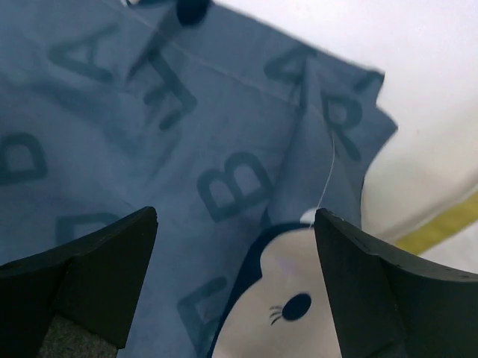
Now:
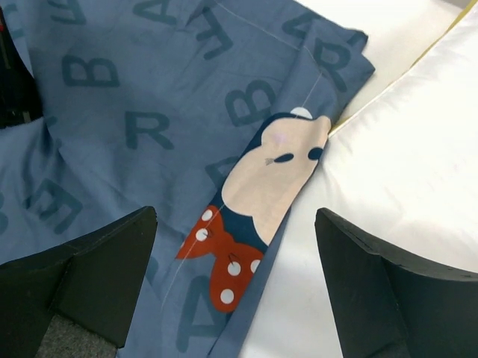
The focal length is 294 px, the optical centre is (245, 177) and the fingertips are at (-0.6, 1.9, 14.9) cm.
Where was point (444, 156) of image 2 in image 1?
out of view
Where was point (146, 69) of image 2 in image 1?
[82, 150]
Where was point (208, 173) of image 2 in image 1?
[182, 318]
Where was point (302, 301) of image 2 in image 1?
out of view
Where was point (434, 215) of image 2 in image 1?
out of view
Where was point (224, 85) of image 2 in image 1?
[193, 164]
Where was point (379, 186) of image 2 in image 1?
out of view
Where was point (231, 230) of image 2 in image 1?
out of view
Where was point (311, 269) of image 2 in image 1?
out of view
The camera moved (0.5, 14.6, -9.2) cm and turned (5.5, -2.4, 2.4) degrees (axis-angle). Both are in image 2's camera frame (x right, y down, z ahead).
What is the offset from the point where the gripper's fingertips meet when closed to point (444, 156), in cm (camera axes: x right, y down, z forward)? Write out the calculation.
Match in image 1: out of view, so can't triangulate
Depth by eye ~ 23.6 cm
Right of the camera ~ 16.2 cm
Down from the camera ~ -1.7 cm
From the fingertips = (right, down, depth) - fingertips = (16.2, -1.7, 23.6) - (-0.6, 1.9, 14.9) = (16.8, -3.6, 8.7) cm
Is that point where the fingertips would close? no
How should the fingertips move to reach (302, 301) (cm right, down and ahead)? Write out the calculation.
Match in image 1: out of view, so can't triangulate
Depth by eye ~ 23.3 cm
Right of the camera ~ 4.6 cm
Down from the camera ~ 10.0 cm
From the fingertips = (right, down, depth) - fingertips = (4.6, 10.0, 23.3) - (-0.6, 1.9, 14.9) = (5.2, 8.1, 8.4) cm
Is that point where the fingertips would close? no
